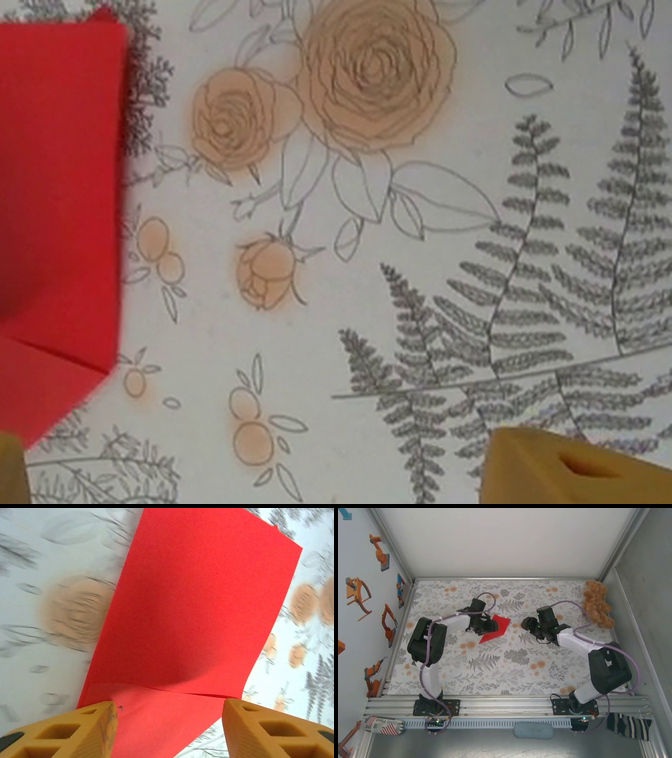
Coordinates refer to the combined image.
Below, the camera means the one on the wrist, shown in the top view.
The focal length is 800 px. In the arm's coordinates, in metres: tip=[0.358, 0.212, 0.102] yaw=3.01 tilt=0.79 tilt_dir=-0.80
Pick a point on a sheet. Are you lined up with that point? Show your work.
Sheet: at (19, 196)
Where the gripper would land if lowered straight down: (519, 349)
Offset right in the image ≈ -0.156 m
Offset up in the image ≈ 0.031 m
Image right, in the arm's axes = (cos(yaw), sin(yaw)) = (cos(3.01), sin(3.01)) = (-0.991, 0.131)
Image up, in the arm's axes = (-sin(yaw), cos(yaw)) = (-0.131, -0.991)
Move = offset right × image right + offset up × image up = -0.156 × (-0.991, 0.131) + 0.031 × (-0.131, -0.991) = (0.151, -0.051) m
Target = tip + move = (0.358, 0.212) + (0.151, -0.051) = (0.509, 0.161) m
Length of the move = √(0.151² + (-0.051)²) = 0.159 m
Lined up (within 0.02 m)? 0.159 ≥ 0.02, so no
